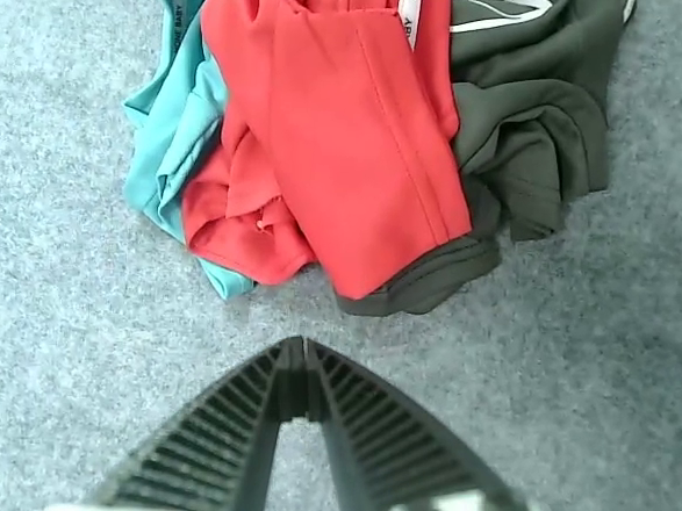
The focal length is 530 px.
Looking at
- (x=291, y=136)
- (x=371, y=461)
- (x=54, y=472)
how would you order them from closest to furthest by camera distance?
(x=371, y=461) < (x=291, y=136) < (x=54, y=472)

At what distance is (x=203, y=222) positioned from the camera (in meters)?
0.225

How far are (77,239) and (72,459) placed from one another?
0.347 ft

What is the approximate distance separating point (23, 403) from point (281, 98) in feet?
0.648

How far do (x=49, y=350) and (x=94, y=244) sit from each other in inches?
2.19

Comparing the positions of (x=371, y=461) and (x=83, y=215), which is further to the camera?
(x=83, y=215)

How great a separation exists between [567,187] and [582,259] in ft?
0.129

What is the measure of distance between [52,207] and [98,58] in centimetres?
7.5

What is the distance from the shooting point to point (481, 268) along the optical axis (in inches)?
8.88

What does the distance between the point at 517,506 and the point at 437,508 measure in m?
0.012

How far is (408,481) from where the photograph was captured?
84mm

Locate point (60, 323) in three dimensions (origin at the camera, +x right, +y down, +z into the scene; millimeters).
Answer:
(-135, 33, 252)

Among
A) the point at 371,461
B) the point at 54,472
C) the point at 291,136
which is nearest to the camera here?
the point at 371,461

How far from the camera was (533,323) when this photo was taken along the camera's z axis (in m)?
0.247

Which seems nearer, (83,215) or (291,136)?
(291,136)

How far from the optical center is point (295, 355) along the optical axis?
12.7 cm

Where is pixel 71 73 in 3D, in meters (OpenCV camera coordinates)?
(-0.129, -0.087, 0.252)

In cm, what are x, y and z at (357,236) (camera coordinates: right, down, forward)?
(0.6, -0.7, 19.1)

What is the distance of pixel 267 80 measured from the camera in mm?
180

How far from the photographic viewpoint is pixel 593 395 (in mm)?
248

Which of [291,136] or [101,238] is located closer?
[291,136]

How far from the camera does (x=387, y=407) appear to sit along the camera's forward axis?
0.104 m

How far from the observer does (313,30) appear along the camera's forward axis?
171mm
